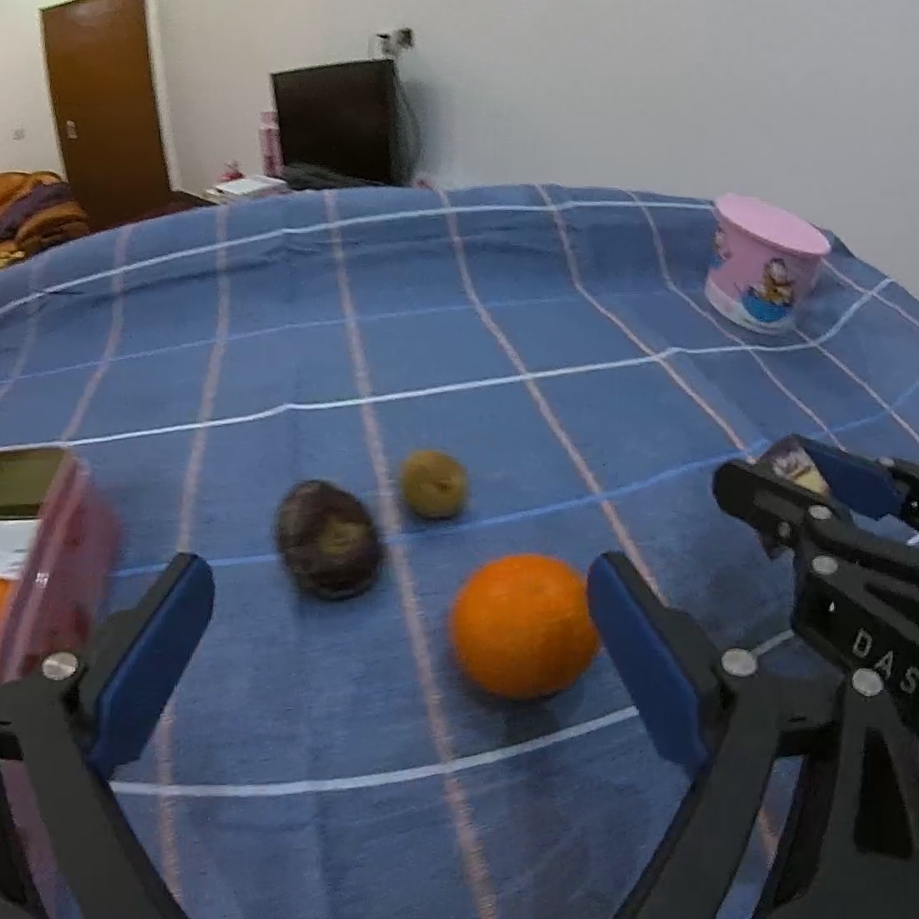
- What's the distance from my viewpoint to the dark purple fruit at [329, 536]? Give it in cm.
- 17 centimetres
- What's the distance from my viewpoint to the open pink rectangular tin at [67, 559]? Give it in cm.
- 15 centimetres
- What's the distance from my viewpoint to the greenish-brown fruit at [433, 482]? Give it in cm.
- 20 centimetres
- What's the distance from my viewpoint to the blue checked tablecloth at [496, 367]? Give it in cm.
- 29 centimetres
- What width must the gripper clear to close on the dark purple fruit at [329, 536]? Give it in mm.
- 36 millimetres
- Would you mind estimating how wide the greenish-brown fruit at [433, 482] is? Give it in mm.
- 27 millimetres
